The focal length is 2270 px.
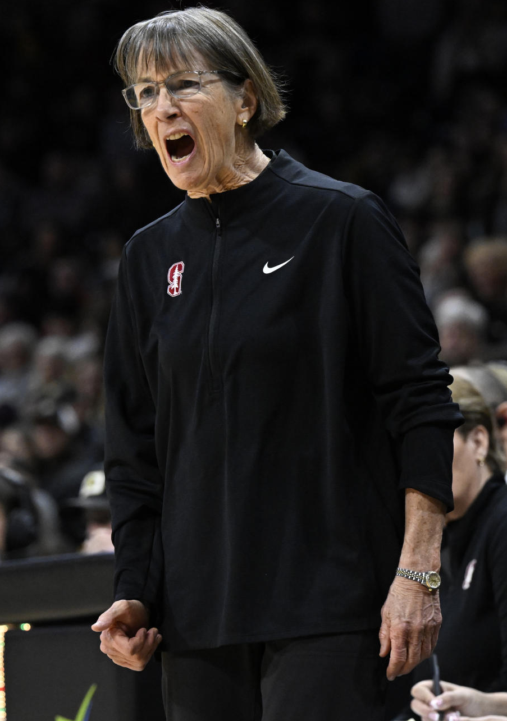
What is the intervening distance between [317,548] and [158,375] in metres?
0.52

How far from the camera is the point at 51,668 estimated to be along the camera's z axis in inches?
199

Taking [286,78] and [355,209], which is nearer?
[355,209]

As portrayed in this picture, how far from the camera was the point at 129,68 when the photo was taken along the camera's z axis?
3996 millimetres

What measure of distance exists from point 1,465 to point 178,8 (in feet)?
26.0

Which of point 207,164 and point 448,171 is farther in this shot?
point 448,171

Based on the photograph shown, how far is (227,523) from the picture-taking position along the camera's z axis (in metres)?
3.60

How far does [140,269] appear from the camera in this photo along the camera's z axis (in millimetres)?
4159

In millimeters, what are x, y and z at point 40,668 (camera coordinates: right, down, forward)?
(-474, 687, 5068)

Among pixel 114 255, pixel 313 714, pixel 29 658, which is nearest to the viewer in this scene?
pixel 313 714

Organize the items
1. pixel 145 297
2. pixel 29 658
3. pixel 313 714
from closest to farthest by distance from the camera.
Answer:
pixel 313 714 → pixel 145 297 → pixel 29 658

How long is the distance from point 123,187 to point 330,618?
53.9 feet

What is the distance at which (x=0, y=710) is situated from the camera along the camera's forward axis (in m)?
5.11

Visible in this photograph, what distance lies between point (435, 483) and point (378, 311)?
12.5 inches

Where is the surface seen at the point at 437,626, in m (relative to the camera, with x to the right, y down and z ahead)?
(0.28, 0.41, 3.49)

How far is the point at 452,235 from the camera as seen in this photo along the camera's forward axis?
1422 centimetres

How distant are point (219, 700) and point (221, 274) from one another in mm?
721

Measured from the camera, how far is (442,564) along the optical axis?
5.98m

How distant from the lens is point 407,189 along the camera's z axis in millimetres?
16467

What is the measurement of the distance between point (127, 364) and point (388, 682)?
0.88 m

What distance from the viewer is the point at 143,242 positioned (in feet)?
13.8

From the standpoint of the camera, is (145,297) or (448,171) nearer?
(145,297)

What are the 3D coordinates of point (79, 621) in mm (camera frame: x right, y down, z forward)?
(-395, 592, 5157)
